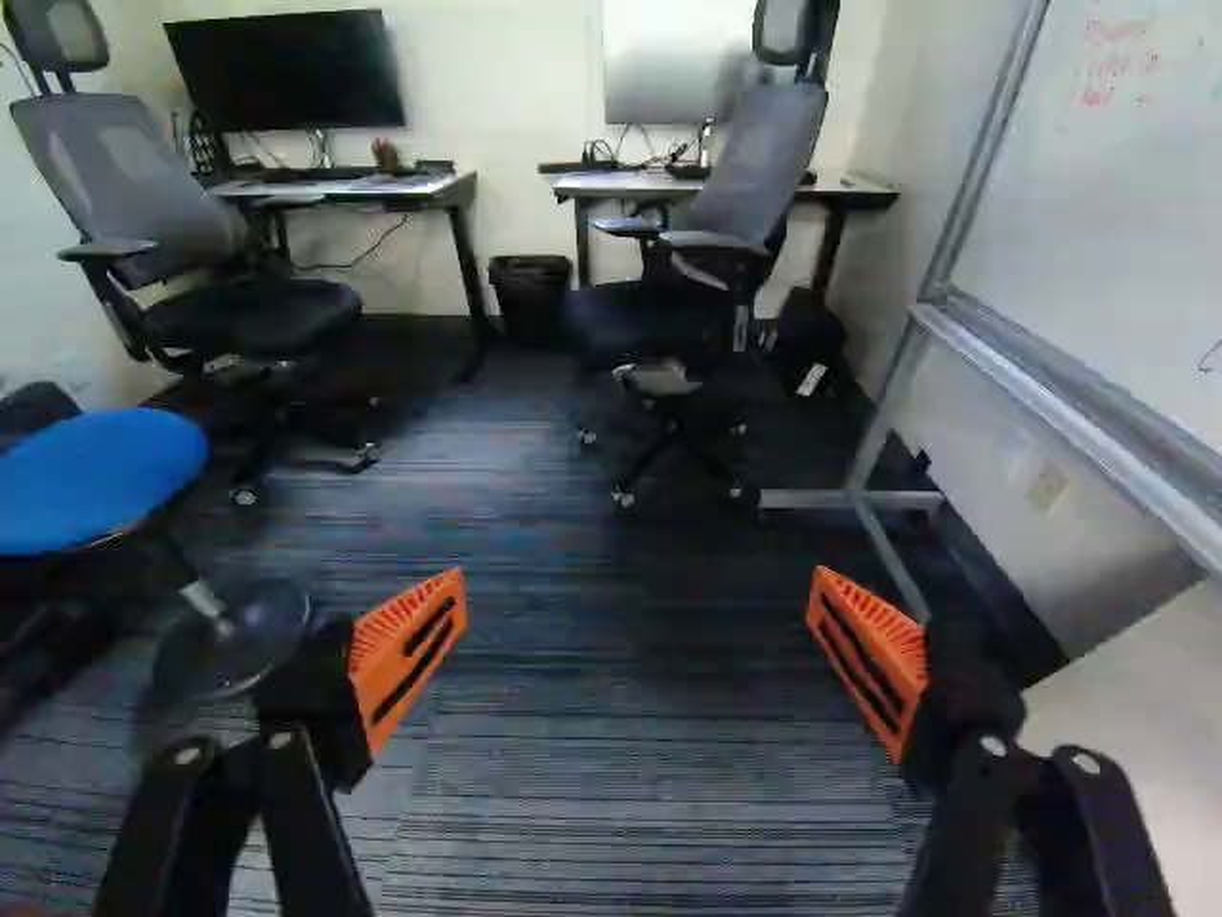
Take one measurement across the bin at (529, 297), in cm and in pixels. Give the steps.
Physical span ≈ 41.2 cm
Edge pixels: (529, 255), (529, 344)
Span in pixels = 344 − 255 = 89 px
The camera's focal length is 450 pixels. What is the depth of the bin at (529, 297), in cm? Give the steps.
Depth = focal length × physical span ÷ span in pixels = 450 × 41.2 ÷ 89 = 208.3 cm
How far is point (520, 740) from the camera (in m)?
0.912
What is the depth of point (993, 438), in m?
1.168
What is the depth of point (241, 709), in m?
0.943
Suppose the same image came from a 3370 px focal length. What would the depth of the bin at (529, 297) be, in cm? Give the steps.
Depth = focal length × physical span ÷ span in pixels = 3370 × 41.2 ÷ 89 = 1560.0 cm
